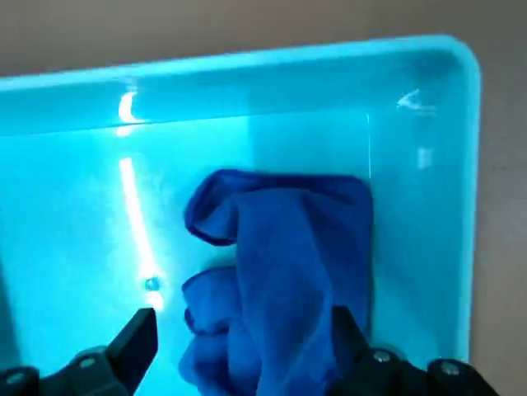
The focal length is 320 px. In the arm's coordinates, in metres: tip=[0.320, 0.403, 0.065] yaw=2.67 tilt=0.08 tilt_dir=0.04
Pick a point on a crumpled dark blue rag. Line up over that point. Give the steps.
Crumpled dark blue rag: at (283, 273)
Spot straight below the gripper: (250, 297)
Error right in the picture ≈ 0.017 m
Error up in the picture ≈ 0.013 m
Picture right, in the arm's axes = (cos(yaw), sin(yaw)) = (cos(2.67), sin(2.67)) = (-0.891, 0.454)
Picture up, in the arm's axes = (-sin(yaw), cos(yaw)) = (-0.454, -0.891)
Move = error right × picture right + error up × picture up = 0.017 × (-0.891, 0.454) + 0.013 × (-0.454, -0.891) = (-0.021, -0.004) m
Target = tip + move = (0.320, 0.403) + (-0.021, -0.004) = (0.299, 0.399) m
Distance to move = √((-0.021)² + (-0.004)²) = 0.021 m
Lined up already (within 0.02 m)? 0.021 ≥ 0.02, so no
